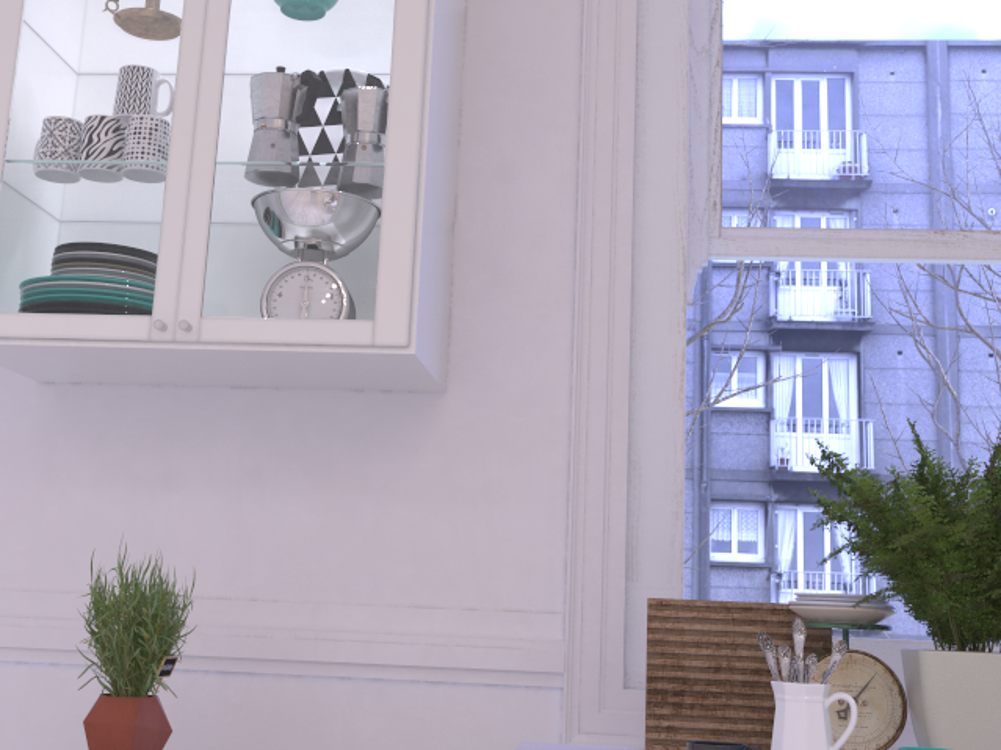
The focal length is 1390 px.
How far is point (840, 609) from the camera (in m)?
2.119
